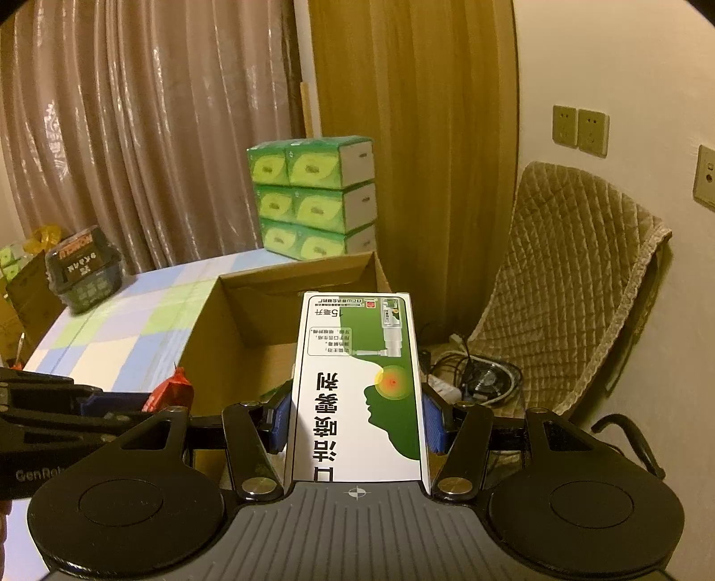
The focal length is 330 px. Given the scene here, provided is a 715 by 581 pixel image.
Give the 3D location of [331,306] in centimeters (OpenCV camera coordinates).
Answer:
(-1.1, -0.1, 15.2)

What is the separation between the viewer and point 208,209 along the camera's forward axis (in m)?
1.498

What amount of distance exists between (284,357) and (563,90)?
762 mm

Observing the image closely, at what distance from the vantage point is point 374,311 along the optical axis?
15.0 centimetres

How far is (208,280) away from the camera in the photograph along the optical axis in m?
0.684

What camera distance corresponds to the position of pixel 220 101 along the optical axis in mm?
1205

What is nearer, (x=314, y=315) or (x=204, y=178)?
(x=314, y=315)

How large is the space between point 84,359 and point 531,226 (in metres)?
0.985

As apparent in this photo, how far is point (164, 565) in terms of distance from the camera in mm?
33

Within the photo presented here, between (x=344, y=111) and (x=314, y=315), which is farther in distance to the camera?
(x=344, y=111)

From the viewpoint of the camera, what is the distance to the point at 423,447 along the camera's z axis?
0.111 metres

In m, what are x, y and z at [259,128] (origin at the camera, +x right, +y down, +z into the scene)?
(-0.425, -0.810, 1.297)

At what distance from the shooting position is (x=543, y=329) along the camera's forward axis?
2.170 feet

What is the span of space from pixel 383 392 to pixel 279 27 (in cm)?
157.4

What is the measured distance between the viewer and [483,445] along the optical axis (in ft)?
0.237

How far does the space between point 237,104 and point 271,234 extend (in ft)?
3.167

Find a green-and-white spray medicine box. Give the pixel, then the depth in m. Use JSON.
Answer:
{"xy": [357, 389], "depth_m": 0.125}

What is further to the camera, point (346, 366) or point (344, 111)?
point (344, 111)
